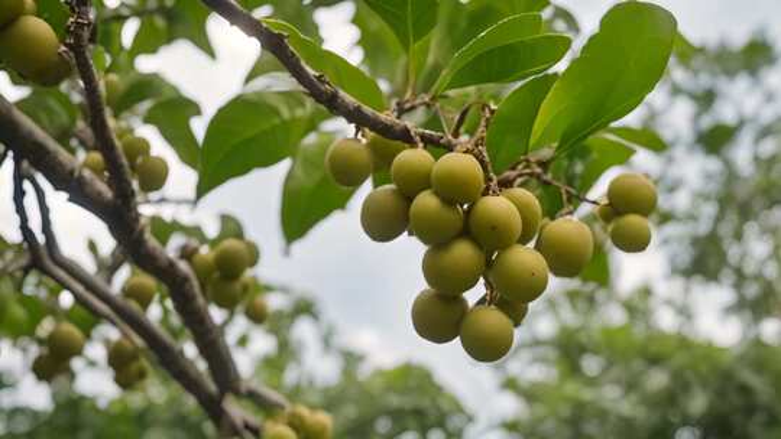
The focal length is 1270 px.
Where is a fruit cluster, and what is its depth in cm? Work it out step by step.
Pixel: (476, 237)
Endpoints: (329, 171), (644, 246)
Apparent size = √((644 - 329)² + (246 - 171)²) = 324 px
Actual size ≈ 10.8 cm
Distance from the camera = focal length · actual size / apparent size = 1270 · 10.8 / 324 = 42.3 cm
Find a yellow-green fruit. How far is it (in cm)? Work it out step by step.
Pixel: (454, 266)
Endpoints: (424, 276), (485, 254)
Apparent size = √((485 - 424)² + (276 - 254)²) = 65 px
Actual size ≈ 2.1 cm
Distance from the camera = focal length · actual size / apparent size = 1270 · 2.1 / 65 = 41.0 cm
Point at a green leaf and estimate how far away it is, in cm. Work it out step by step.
Pixel: (253, 135)
Endpoints: (200, 169), (310, 98)
Apparent size = √((310 - 200)² + (169 - 98)²) = 131 px
Actual size ≈ 5.5 cm
Distance from the camera = focal length · actual size / apparent size = 1270 · 5.5 / 131 = 53.3 cm
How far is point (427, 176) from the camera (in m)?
0.427
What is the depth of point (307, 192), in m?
0.571
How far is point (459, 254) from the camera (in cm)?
41.4
